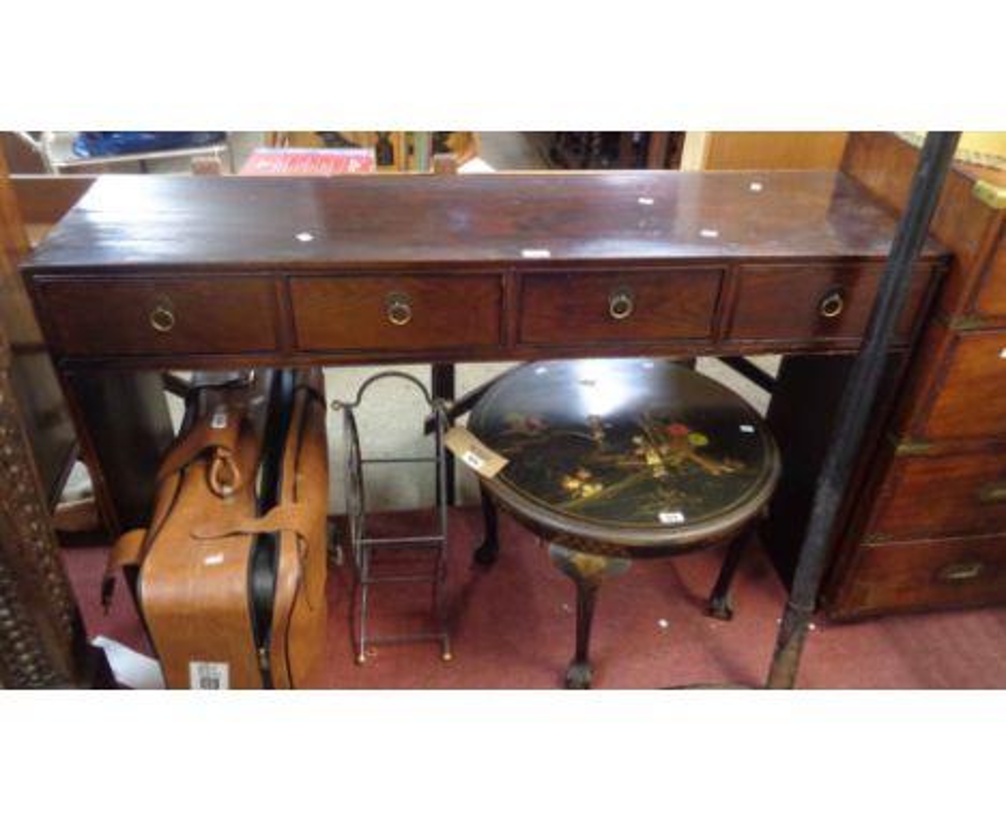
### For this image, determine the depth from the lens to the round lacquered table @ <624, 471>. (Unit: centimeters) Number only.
188

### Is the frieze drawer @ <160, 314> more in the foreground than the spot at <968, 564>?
Yes.

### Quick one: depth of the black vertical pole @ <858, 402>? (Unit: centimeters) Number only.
157

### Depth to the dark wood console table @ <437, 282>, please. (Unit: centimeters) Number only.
169

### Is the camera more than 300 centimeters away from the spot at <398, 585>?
No.

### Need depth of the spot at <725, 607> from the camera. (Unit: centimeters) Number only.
219

